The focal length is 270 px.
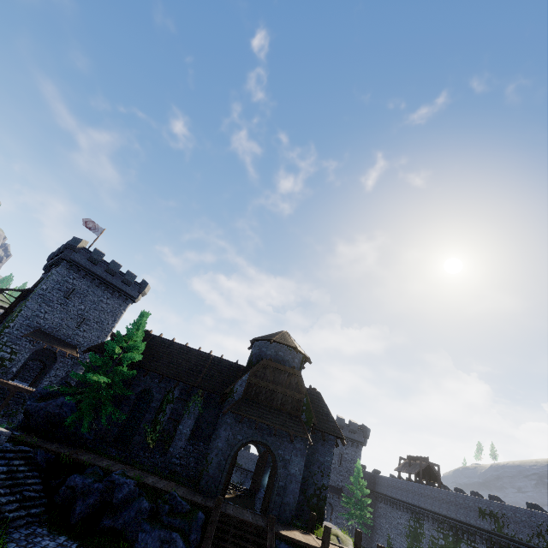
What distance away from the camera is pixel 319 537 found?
1772cm

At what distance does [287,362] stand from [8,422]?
29.8 metres

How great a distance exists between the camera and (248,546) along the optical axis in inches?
517

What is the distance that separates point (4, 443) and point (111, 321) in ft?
86.2

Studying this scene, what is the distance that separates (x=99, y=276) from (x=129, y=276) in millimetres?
3682

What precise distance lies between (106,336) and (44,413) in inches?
844

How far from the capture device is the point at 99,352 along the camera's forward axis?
22.4 m

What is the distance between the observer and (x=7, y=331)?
29.7m

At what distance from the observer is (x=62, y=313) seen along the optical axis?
33688 millimetres

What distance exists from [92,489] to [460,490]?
4544 cm

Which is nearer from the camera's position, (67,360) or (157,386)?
(157,386)

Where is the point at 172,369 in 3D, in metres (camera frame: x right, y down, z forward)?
(-8.51, 8.00, 22.97)

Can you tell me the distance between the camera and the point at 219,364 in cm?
2483

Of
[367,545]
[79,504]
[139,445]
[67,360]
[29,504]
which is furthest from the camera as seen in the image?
[367,545]

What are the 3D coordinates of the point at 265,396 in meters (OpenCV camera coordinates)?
(-0.66, 9.01, 20.23)

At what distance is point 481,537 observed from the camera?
28141mm

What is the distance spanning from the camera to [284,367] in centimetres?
2138

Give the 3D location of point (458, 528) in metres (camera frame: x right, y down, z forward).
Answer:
(20.97, 28.95, 31.14)

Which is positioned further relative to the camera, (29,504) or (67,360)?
(67,360)

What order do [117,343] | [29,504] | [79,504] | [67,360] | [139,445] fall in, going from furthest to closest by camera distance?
[67,360] > [117,343] > [139,445] > [79,504] > [29,504]

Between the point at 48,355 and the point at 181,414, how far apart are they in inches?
894

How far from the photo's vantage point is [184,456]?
19938mm

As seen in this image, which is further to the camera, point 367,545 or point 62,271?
point 367,545
